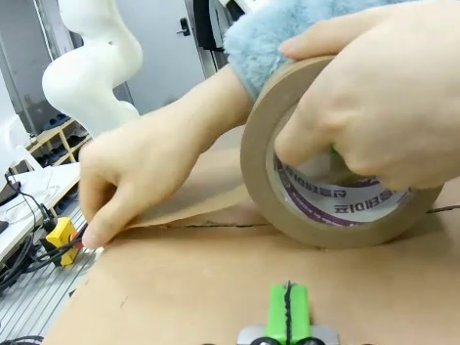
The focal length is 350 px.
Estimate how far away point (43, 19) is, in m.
2.667
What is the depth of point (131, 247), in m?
0.239
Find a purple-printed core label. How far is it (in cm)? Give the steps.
Pixel: (360, 202)
Endpoints: (282, 186), (393, 209)
Size in pixels = sqrt((393 - 282)^2 + (209 - 186)^2) = 113 px
True size: about 6.4 cm
Distance = focal length * true size / size in pixels = 350 * 6.4 / 113 = 19.8 cm
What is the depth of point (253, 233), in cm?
22.8
